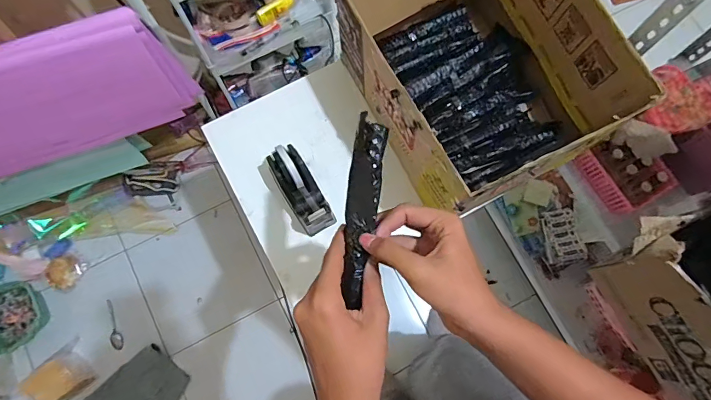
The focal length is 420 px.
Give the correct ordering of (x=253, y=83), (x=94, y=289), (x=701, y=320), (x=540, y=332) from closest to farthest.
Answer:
(x=540, y=332) → (x=701, y=320) → (x=253, y=83) → (x=94, y=289)

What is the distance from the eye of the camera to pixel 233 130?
2.611ft

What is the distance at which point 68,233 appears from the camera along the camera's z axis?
1.337m

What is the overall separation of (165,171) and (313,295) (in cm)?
125.4

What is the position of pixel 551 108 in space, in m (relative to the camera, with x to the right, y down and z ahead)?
(0.375, -0.175, 0.791)

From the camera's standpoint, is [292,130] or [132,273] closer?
[292,130]

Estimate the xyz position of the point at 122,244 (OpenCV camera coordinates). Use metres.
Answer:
(-0.791, 0.153, 1.424)

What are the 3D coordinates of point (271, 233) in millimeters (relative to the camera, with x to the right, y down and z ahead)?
(-151, 60, 753)

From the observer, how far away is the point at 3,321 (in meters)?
1.297

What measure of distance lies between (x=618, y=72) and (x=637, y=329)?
48.4 cm

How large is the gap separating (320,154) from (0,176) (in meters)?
0.959

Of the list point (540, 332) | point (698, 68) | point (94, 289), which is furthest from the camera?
point (94, 289)

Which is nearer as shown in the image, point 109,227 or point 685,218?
point 685,218

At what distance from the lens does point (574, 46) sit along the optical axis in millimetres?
652

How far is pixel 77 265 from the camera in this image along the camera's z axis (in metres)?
1.396

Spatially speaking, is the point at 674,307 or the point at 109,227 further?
the point at 109,227

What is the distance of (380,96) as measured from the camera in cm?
69.6

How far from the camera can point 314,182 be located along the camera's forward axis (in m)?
0.743

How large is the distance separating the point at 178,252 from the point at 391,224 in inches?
48.78

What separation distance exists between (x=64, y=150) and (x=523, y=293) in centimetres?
152.9

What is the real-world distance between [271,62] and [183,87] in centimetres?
32.7

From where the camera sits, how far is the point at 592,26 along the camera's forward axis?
0.615 metres

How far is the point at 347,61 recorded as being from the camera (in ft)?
2.605
